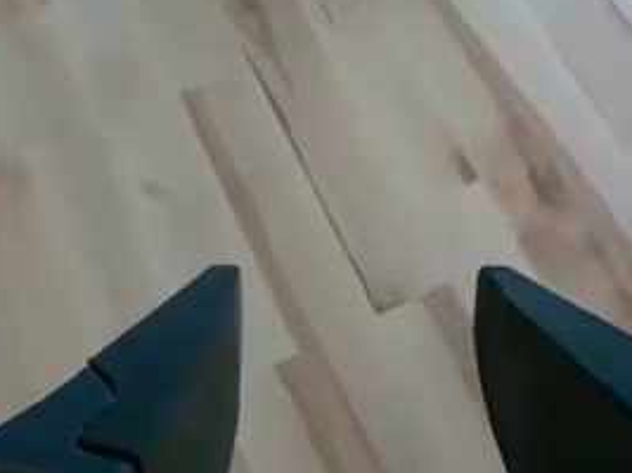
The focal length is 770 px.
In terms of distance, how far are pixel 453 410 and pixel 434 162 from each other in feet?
0.43

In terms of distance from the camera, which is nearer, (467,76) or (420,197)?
(420,197)

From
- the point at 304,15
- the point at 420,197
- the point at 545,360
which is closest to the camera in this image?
the point at 545,360

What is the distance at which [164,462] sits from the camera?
0.213ft

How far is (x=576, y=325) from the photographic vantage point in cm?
8.8

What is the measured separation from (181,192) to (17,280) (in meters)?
0.09

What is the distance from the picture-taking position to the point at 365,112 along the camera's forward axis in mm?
428

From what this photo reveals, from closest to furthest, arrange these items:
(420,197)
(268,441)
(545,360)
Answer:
(545,360), (268,441), (420,197)

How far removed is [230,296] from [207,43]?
35.6 centimetres

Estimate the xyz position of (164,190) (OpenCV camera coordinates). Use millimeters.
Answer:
(-79, -24, 399)

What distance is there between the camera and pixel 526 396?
9.2 centimetres

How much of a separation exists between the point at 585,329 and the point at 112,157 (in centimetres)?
34.6

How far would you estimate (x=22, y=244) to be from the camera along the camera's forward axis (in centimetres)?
38.0

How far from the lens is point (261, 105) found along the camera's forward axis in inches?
16.60

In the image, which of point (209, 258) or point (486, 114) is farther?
point (486, 114)

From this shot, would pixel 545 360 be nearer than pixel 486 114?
Yes

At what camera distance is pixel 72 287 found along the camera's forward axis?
377 mm

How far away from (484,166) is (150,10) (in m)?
0.21

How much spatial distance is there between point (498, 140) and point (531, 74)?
51 millimetres

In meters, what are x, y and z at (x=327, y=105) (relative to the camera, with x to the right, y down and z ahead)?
(0.006, -0.073, 0.427)

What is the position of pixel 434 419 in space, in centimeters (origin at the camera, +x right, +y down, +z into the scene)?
(5.7, 8.8, 37.9)

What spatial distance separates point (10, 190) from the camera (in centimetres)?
38.8

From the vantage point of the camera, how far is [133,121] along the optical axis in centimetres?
40.9
